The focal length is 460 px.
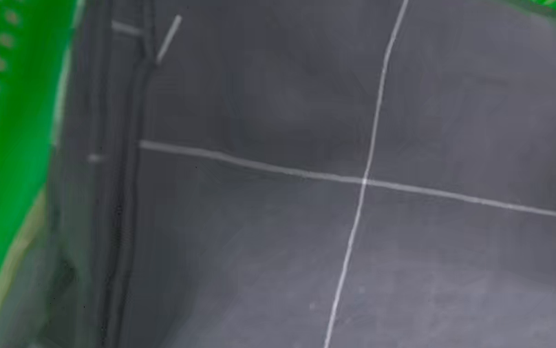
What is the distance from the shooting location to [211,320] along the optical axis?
12.9 centimetres

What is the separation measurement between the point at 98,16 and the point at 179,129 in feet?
0.091

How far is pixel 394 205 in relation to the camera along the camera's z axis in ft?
0.444

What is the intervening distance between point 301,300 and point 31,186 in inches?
3.75

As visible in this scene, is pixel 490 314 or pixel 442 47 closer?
pixel 442 47

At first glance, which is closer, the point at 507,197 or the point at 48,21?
the point at 507,197

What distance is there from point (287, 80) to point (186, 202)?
36 mm

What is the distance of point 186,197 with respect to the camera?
11.9 cm

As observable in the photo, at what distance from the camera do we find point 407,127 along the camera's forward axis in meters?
0.130

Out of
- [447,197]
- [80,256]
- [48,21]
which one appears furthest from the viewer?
[48,21]

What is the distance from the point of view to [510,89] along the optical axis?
12.9 centimetres

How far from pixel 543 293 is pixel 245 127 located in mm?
114

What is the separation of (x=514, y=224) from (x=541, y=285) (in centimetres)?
2.4

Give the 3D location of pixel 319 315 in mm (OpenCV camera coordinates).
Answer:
(13, 38, 140)

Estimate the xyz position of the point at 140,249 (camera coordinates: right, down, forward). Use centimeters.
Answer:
(-2.8, 1.5, 11.7)

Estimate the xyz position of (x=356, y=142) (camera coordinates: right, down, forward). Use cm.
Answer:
(2.2, -0.8, 12.8)

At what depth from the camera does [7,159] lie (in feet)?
0.551

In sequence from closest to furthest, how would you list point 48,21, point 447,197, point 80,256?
point 80,256
point 447,197
point 48,21

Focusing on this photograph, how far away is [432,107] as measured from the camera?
129mm

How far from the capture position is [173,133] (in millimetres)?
115

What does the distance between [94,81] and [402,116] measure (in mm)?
75

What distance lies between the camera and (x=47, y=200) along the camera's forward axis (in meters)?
0.123
